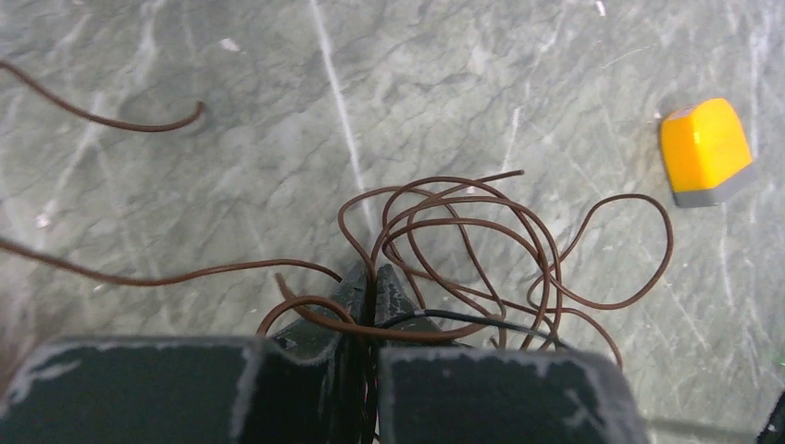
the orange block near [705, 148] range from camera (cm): 21
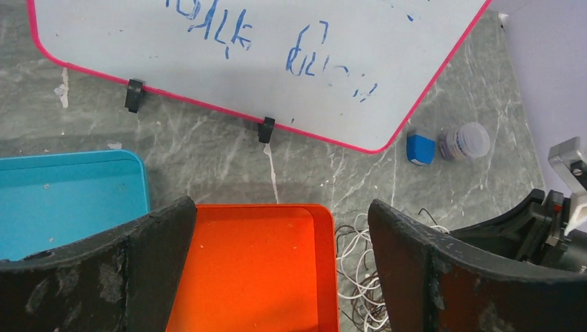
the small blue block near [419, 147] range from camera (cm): 48
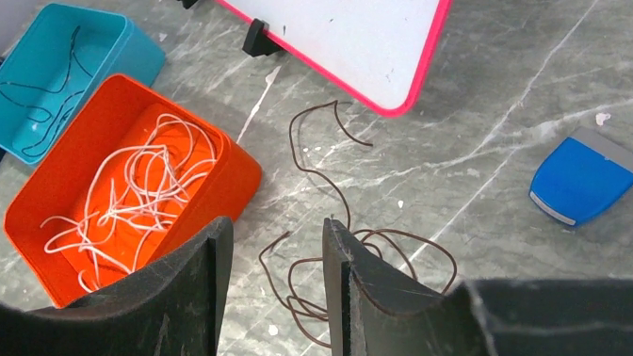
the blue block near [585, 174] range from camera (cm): 24
